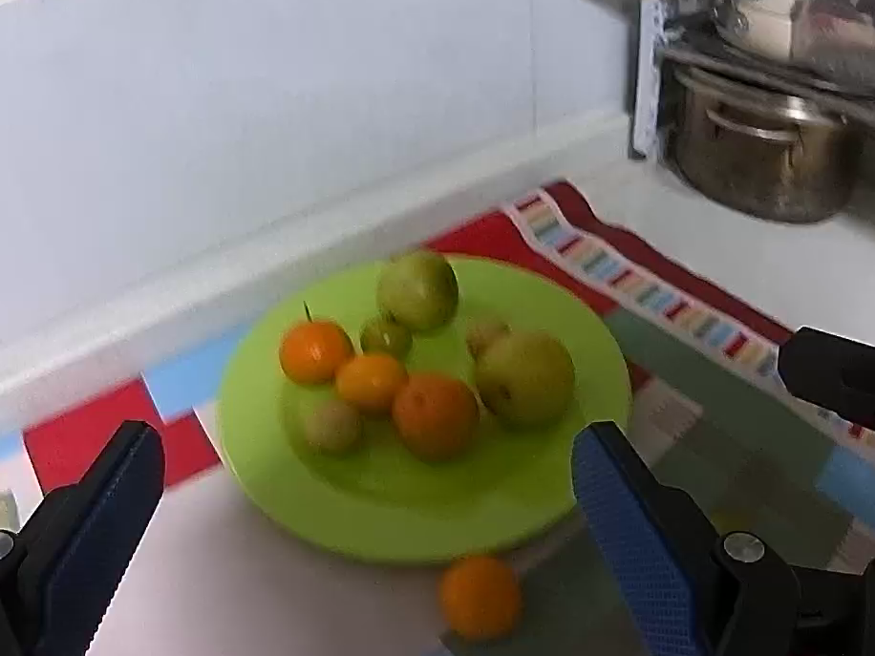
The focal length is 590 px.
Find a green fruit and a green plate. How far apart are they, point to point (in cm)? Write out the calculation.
Green fruit: at (525, 372), depth: about 26.5 cm
Green plate: at (376, 502), depth: about 25.7 cm
Offset across the image: about 9.2 cm
Depth offset = 26.5 - 25.7 = 0.8 cm
Total distance = sqrt(offset across the image^2 + depth offset^2) = sqrt(9.2^2 + 0.8^2) = 9.2 cm
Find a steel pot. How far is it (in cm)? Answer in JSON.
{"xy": [764, 153], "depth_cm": 39.2}
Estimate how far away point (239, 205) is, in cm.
35.5
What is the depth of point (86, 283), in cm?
31.8
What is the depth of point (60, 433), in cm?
30.6
